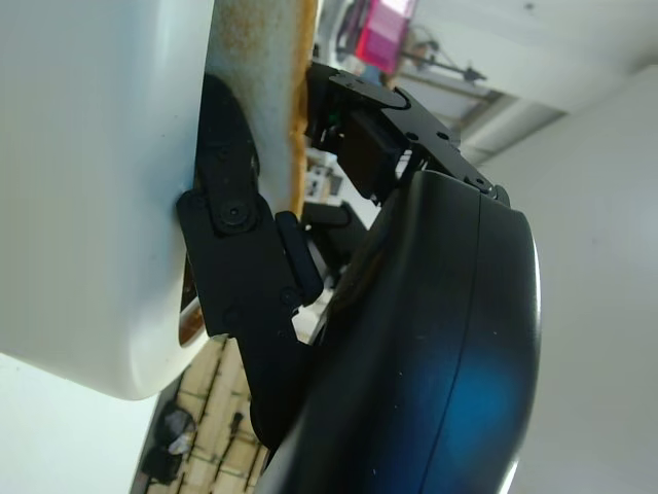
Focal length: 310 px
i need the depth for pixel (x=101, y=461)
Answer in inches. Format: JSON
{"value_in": 16.6}

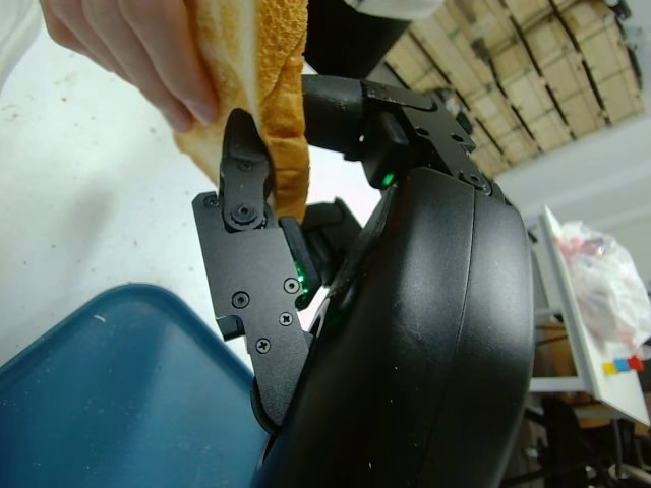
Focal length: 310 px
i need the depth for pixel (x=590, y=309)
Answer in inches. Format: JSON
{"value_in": 56.5}

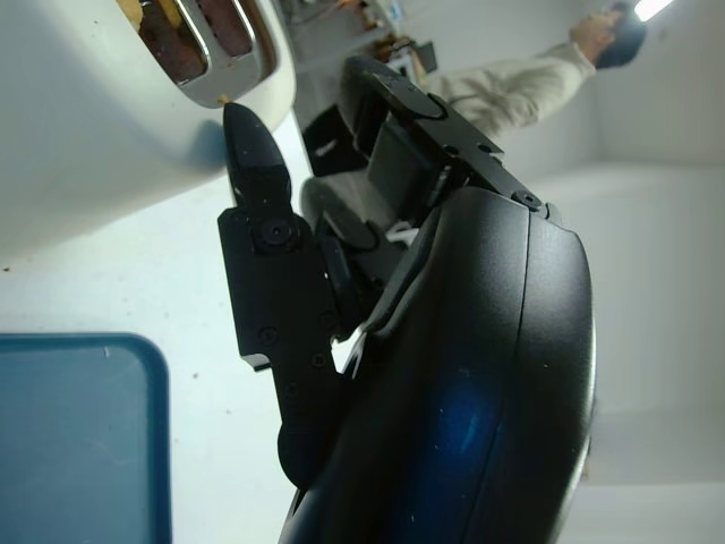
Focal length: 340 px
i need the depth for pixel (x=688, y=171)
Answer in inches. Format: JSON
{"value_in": 112.7}

